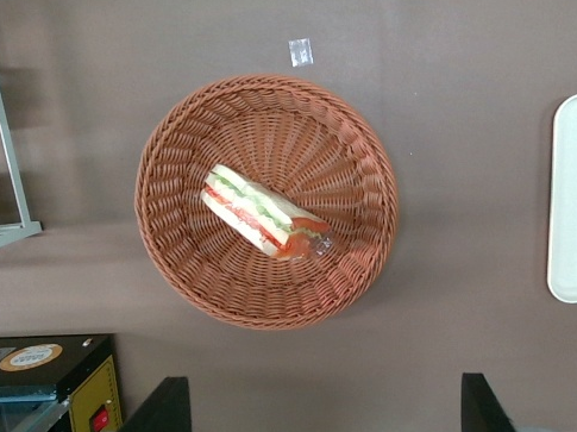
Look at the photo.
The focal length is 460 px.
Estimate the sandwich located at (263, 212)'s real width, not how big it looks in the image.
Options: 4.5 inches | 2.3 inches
2.3 inches
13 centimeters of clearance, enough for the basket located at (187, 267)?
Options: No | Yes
No
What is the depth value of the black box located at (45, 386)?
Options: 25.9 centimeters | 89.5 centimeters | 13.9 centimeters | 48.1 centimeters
48.1 centimeters
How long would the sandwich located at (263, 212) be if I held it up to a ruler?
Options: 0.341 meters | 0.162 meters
0.162 meters
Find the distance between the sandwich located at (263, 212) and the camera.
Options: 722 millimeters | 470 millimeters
470 millimeters
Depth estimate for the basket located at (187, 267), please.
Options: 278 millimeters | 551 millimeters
551 millimeters
